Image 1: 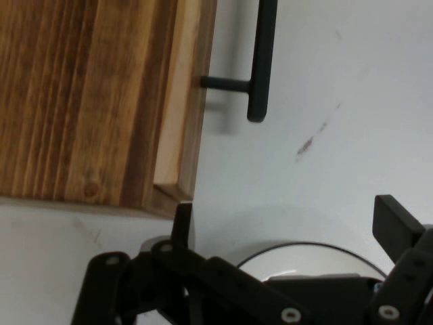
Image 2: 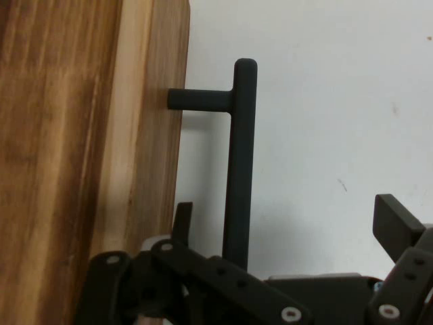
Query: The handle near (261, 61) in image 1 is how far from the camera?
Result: approximately 32.3 cm
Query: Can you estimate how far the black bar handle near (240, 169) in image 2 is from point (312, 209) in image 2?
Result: approximately 8.5 cm
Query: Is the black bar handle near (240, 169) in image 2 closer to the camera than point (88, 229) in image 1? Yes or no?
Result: yes
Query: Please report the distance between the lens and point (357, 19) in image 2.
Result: approximately 32.3 cm
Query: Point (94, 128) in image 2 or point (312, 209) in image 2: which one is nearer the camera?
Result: point (94, 128) in image 2
